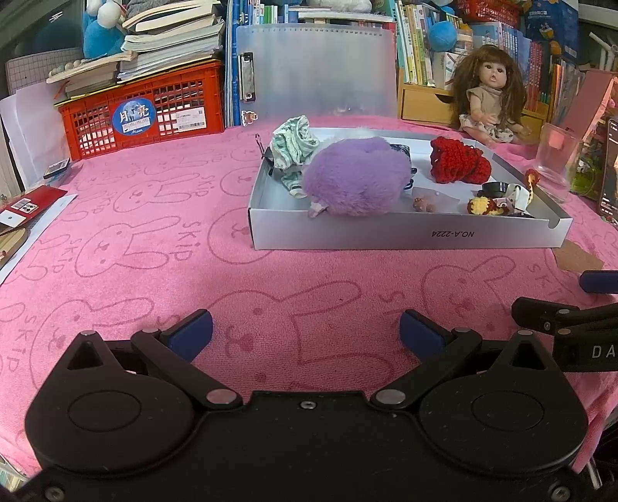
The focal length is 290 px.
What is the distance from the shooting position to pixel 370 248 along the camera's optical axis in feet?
0.684

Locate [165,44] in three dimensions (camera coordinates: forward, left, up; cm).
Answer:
(39.1, 26.5, 37.1)

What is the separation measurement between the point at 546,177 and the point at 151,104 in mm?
700

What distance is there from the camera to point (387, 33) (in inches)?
18.21

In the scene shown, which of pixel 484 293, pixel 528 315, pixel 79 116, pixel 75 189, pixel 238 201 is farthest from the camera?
pixel 79 116

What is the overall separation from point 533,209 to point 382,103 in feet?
1.316

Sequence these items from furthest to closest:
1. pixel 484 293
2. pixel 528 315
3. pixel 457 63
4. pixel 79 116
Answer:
pixel 457 63, pixel 79 116, pixel 484 293, pixel 528 315

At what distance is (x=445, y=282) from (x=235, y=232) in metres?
0.166

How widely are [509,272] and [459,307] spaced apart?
2.70 inches

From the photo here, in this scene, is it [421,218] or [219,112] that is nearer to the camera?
[421,218]

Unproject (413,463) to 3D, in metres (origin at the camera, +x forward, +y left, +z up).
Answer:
(0.040, -0.020, -0.041)

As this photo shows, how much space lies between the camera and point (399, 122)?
53.8cm

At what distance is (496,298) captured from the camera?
167 millimetres

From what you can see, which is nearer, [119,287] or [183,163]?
[119,287]

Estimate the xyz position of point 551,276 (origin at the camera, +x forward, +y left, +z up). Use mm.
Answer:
(179, -208, -28)

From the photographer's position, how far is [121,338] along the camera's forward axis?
0.466ft

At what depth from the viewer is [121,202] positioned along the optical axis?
0.937ft

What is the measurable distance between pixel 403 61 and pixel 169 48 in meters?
0.503

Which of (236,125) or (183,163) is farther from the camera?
(236,125)

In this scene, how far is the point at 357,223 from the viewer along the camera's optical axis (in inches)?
7.65

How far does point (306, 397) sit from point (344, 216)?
0.468 feet

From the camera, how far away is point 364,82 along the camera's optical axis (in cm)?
52.0

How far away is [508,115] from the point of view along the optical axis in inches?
19.12
